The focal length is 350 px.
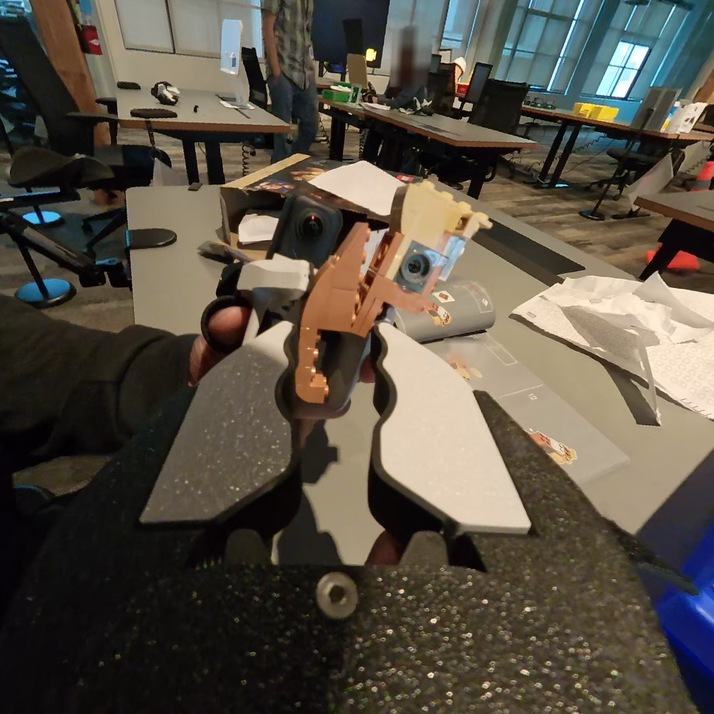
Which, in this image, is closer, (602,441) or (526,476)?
(526,476)

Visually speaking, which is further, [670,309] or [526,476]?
[670,309]

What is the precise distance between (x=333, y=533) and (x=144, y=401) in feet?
0.54

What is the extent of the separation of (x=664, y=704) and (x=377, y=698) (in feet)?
0.12

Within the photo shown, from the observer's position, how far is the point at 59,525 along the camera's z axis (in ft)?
0.19

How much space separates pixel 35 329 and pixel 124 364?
8.5 cm

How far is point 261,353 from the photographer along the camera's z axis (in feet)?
0.34

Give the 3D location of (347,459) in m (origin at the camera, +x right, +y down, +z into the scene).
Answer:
(-0.009, 0.079, 0.277)

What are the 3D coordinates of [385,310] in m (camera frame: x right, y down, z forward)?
(0.010, -0.018, 0.140)

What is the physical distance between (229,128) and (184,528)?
1.95 meters

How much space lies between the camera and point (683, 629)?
192 mm

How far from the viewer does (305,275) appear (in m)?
0.13

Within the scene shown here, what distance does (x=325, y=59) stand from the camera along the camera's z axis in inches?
189.94

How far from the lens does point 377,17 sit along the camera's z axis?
16.131 ft

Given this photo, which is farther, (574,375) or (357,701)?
(574,375)

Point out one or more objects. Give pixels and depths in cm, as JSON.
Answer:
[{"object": "standing person", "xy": [286, 59], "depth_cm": 247.9}, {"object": "grey table", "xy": [170, 268], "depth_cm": 45.5}, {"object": "open cardboard box", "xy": [261, 197], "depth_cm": 52.6}, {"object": "printed booklet", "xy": [507, 387], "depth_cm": 36.2}]

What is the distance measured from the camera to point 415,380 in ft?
0.33

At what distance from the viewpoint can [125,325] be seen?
5.113 feet
